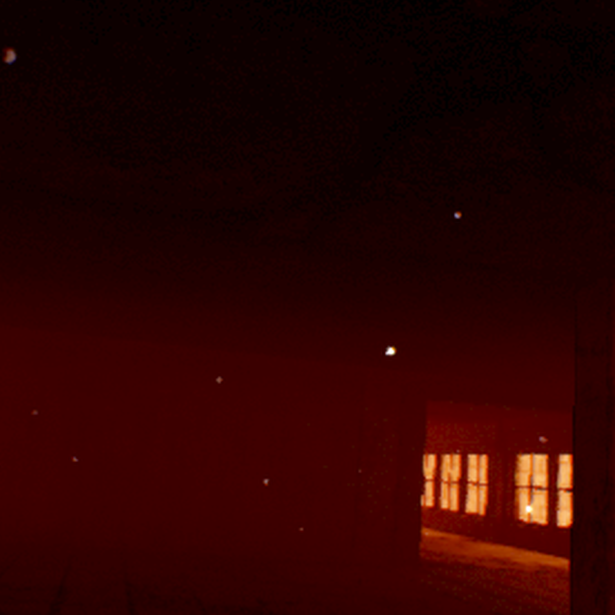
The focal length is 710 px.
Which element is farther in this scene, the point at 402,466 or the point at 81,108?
the point at 402,466

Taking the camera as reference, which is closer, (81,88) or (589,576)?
(81,88)

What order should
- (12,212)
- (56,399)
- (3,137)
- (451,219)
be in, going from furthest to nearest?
(56,399)
(12,212)
(451,219)
(3,137)

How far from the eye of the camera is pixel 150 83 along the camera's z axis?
10.2 feet

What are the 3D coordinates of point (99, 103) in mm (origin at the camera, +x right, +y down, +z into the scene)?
(-983, -942, 3334)

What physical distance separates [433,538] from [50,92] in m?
13.6

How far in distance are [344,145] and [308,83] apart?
1.77 feet

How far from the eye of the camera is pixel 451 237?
465 cm

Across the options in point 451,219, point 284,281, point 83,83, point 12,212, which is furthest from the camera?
point 284,281

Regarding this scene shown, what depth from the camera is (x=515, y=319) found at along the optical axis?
669cm

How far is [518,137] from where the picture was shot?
3296 mm

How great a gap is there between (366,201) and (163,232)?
153 centimetres

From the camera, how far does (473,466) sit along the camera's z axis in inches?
1679

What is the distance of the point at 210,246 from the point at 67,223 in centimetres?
99

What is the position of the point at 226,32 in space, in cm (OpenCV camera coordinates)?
(-32, -104, 279)

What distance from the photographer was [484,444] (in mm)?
16644

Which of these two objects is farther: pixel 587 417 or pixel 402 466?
pixel 402 466

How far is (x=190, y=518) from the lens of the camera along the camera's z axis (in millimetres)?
8923

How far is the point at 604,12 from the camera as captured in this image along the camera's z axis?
2402 mm

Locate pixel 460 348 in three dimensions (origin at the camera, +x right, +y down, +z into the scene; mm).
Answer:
(1691, 488, 8263)

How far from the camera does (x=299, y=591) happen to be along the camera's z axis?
6.57 m

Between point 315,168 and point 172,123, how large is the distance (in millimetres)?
809

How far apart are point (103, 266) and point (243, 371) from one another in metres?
4.00
